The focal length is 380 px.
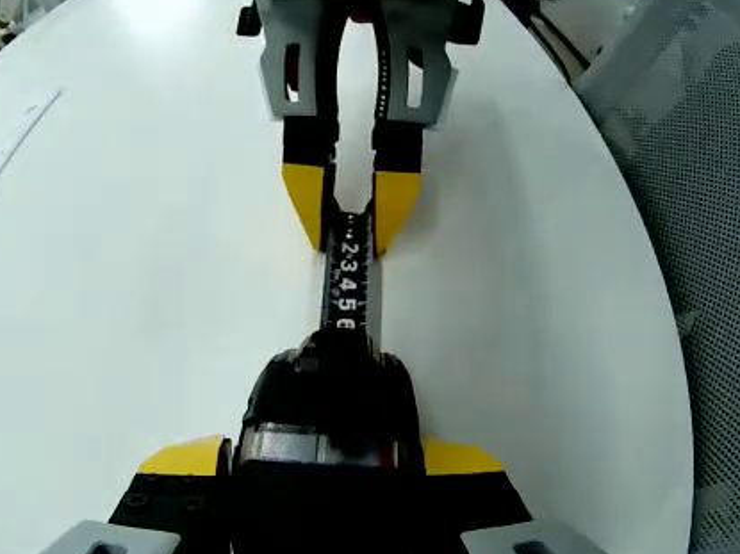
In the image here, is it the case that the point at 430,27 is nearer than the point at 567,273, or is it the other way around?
the point at 430,27

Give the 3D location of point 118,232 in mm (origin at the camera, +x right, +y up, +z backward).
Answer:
(-161, 27, -204)

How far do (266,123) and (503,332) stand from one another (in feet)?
0.701

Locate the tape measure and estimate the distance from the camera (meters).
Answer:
[323, 474], 0.073 meters

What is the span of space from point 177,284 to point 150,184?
90 millimetres

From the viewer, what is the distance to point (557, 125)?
0.890ft

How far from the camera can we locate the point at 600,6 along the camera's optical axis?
1.544 metres

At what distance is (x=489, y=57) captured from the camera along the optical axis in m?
0.324

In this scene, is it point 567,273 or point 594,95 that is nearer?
point 567,273

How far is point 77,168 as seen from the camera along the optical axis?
0.237 metres

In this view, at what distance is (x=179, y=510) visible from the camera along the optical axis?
6.0 cm

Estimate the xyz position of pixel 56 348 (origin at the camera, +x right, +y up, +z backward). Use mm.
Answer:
(-180, -45, -162)

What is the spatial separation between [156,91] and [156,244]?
0.194m

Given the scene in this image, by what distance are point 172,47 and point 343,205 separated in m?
0.335

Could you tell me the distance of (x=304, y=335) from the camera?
17.7 cm

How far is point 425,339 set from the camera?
0.179 metres

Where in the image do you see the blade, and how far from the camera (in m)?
(345, 280), 0.182 m

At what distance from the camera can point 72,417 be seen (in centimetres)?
14.4

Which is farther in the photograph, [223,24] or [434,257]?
[223,24]
